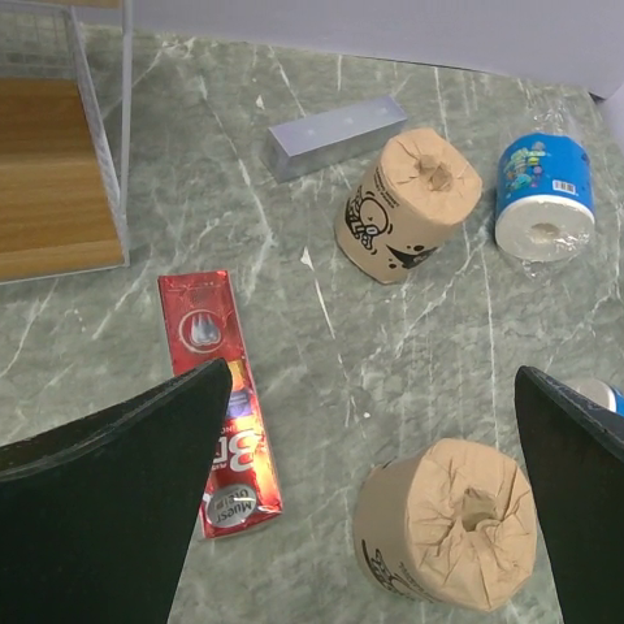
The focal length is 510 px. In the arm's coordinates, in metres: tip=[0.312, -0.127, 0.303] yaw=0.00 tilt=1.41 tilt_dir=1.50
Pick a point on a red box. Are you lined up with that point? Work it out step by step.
Red box: pixel (242, 497)
Going straight down, the gripper lands at: (230, 502)
Offset right in the picture ≈ 0.008 m
Offset up in the picture ≈ 0.004 m
Picture right, in the arm's axes = (cos(yaw), sin(yaw)) = (cos(0.00), sin(0.00)) = (1.000, 0.000)
Picture up, in the arm's axes = (-sin(yaw), cos(yaw)) = (0.000, 1.000)
Move = offset right · picture right + offset up · picture up = 0.008 · (1.000, 0.000) + 0.004 · (0.000, 1.000) = (0.008, 0.004) m
Goal = tip + move = (0.312, -0.127) + (0.008, 0.004) = (0.320, -0.123) m
Length of the move = √(0.008² + 0.004²) = 0.009 m
Lined up (within 0.02 m)? 0.009 < 0.02, so yes
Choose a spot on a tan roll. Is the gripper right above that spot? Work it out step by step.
Tan roll: pixel (445, 519)
Going straight down, the gripper lands at: (230, 502)
Offset right in the picture ≈ 0.126 m
Offset up in the picture ≈ -0.010 m
Picture right, in the arm's axes = (cos(yaw), sin(yaw)) = (cos(0.00), sin(0.00)) = (1.000, 0.000)
Picture up, in the arm's axes = (-sin(yaw), cos(yaw)) = (0.000, 1.000)
Move = offset right · picture right + offset up · picture up = 0.126 · (1.000, 0.000) + (-0.010) · (0.000, 1.000) = (0.126, -0.010) m
Goal = tip + move = (0.312, -0.127) + (0.126, -0.010) = (0.438, -0.137) m
Length of the move = √(0.126² + (-0.010)²) = 0.126 m
Lined up (within 0.02 m)? 0.126 ≥ 0.02, so no
